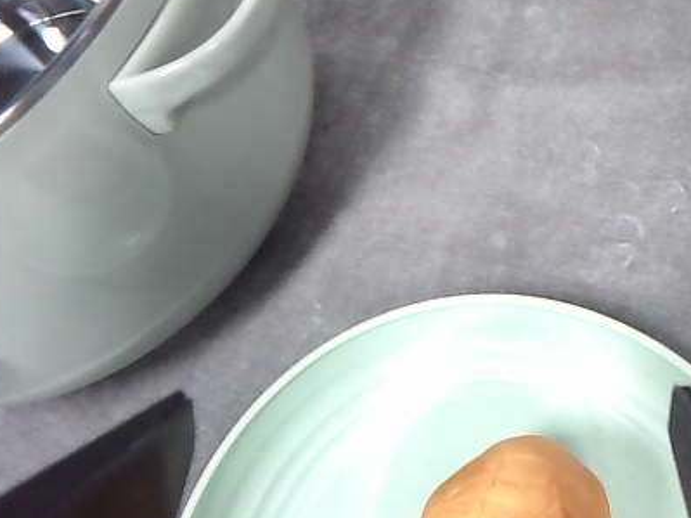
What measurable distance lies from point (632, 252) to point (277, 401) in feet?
0.459

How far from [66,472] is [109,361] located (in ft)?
0.677

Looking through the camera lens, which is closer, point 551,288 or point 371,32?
point 551,288

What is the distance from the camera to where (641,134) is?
303 mm

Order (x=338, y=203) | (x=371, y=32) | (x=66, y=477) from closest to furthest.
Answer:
(x=66, y=477), (x=338, y=203), (x=371, y=32)

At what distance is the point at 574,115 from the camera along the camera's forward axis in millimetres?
318

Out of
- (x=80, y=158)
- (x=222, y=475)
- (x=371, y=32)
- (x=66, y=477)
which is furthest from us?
(x=371, y=32)

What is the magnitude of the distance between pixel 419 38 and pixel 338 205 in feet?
0.309

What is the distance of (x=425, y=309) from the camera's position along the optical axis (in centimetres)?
27.2

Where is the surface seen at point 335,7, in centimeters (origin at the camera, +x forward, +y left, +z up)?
(39.8, 0.5, 12.8)

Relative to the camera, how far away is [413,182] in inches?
13.07

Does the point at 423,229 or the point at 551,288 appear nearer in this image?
the point at 551,288

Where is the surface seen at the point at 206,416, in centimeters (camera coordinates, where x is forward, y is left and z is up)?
(31.6, 5.3, -6.1)

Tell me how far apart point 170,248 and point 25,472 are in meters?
0.124

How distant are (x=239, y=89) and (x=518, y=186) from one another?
0.118m

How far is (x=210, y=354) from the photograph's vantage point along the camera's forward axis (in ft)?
1.078

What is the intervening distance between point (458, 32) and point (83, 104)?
191 millimetres

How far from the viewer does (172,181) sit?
10.46 inches

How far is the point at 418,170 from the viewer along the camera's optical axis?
1.096 ft

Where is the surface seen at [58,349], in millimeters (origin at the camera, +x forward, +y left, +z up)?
(284, 98, -31)

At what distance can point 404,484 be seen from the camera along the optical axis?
10.66 inches

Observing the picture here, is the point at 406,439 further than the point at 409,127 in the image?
No

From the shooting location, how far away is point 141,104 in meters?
0.240
